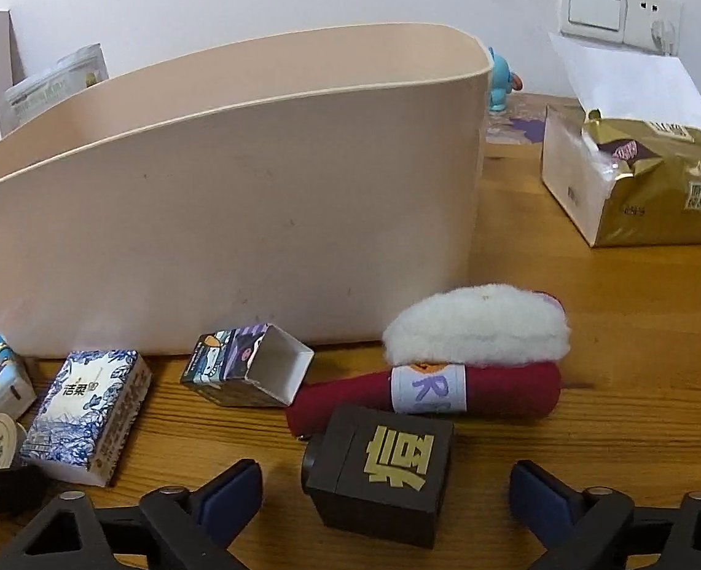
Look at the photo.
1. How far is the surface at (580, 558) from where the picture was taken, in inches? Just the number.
2.3
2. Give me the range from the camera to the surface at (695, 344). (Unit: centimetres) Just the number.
17.9
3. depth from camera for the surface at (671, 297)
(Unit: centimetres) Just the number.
20.6
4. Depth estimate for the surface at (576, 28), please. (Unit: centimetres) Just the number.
45.4
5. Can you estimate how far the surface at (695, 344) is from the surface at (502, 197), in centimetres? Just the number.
16.0
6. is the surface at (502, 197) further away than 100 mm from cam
Yep.
